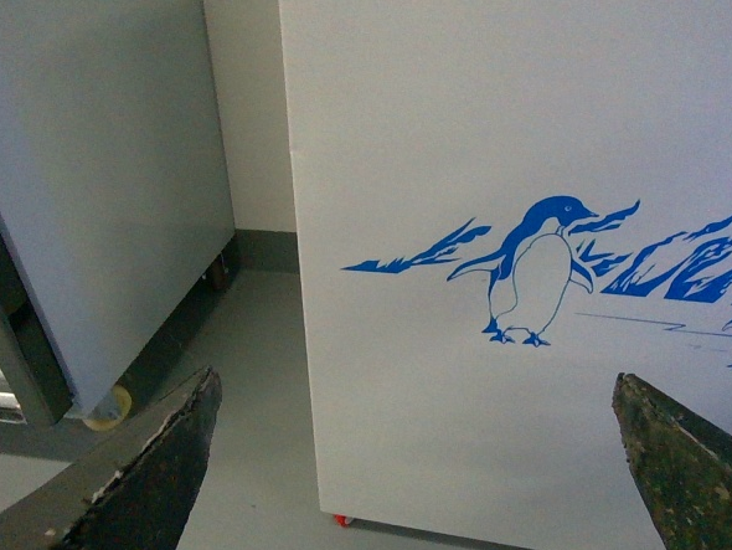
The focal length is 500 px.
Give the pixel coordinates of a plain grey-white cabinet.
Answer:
[99,166]

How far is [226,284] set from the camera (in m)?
1.026

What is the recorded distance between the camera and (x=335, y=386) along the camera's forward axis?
47.1cm

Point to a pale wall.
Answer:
(243,102)

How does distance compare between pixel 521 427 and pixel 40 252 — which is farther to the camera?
pixel 40 252

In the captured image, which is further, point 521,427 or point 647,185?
point 521,427

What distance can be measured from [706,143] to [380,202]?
0.212 metres

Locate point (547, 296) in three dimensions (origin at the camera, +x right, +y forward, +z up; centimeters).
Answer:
(13.9, 37.7, -1.6)

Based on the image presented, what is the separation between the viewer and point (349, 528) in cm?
59.4

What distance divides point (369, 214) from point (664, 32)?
0.211 metres

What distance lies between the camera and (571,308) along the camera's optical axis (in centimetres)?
37.9

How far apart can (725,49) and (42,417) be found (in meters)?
0.740

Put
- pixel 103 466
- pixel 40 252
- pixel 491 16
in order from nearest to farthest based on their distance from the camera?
pixel 103 466, pixel 491 16, pixel 40 252

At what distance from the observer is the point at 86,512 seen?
6.2 centimetres

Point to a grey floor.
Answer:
(248, 389)

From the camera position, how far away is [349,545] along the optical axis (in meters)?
0.575

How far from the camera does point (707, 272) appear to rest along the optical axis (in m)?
0.336

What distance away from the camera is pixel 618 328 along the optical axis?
38.0cm

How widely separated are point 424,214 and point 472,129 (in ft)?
0.224

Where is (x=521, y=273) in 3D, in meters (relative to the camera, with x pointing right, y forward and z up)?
(0.117, 0.371, 0.001)
